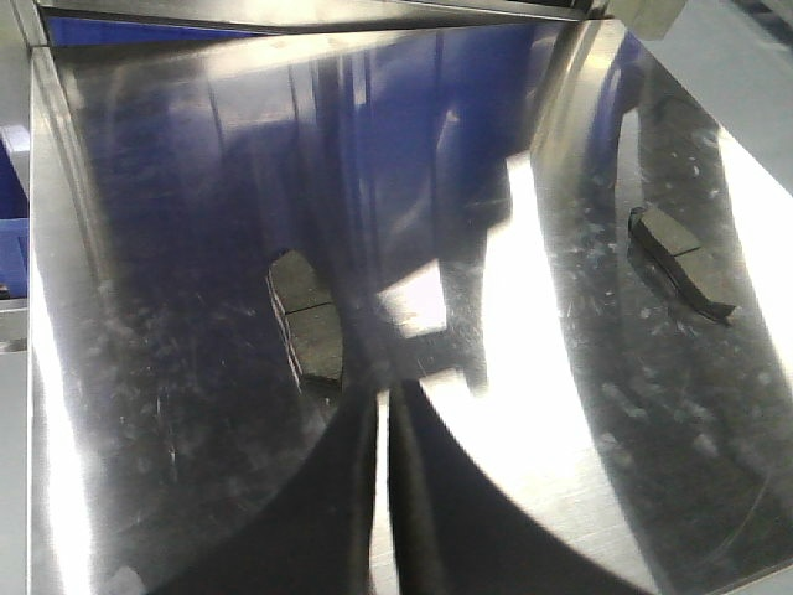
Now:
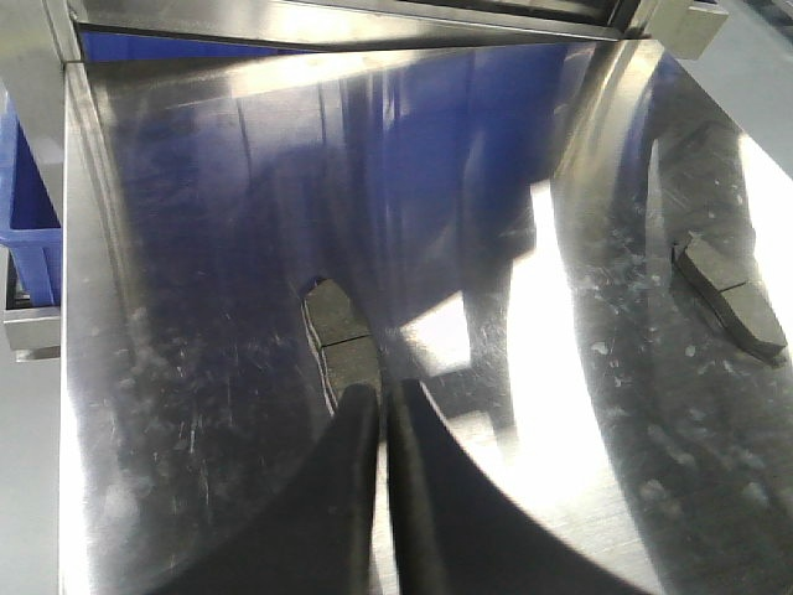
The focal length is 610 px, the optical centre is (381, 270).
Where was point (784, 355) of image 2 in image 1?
[736, 314]
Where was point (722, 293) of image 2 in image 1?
[676, 257]
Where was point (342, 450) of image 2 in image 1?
on the gripper
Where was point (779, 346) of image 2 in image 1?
[731, 306]
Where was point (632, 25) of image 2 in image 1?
[594, 6]
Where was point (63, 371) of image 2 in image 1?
[31, 341]
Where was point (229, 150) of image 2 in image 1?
[196, 129]
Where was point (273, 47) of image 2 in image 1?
[240, 31]
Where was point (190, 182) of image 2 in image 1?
[156, 160]
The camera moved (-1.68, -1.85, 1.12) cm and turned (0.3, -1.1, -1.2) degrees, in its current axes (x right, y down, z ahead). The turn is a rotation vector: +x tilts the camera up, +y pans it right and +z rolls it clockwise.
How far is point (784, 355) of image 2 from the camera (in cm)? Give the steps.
Same point in image 1: (736, 314)
Lens distortion: small
Corrected for the turn = (736, 314) rotated by (-0.3, 1.1, 1.2) degrees = (751, 325)
Parallax in x = 751 - 784 = -33 px
Pixels from centre = 751 - 381 = 370 px
Depth = (focal length × move right - pixels from centre × move ahead) / parallax = (610 × (-1.68) - 370 × 1.12) / (-33) = (-1024.8 - 414.4) / (-33) = -1439.2 / (-33) = 43.6 cm
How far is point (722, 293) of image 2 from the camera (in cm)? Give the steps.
Same point in image 1: (676, 257)
Lens distortion: small
Corrected for the turn = (676, 257) rotated by (-0.3, 1.1, 1.2) degrees = (691, 266)
Parallax in x = 691 - 722 = -31 px
Pixels from centre = 691 - 381 = 310 px
Depth = (focal length × move right - pixels from centre × move ahead) / parallax = (610 × (-1.68) - 310 × 1.12) / (-31) = (-1024.8 - 347.2) / (-31) = -1372 / (-31) = 44.3 cm
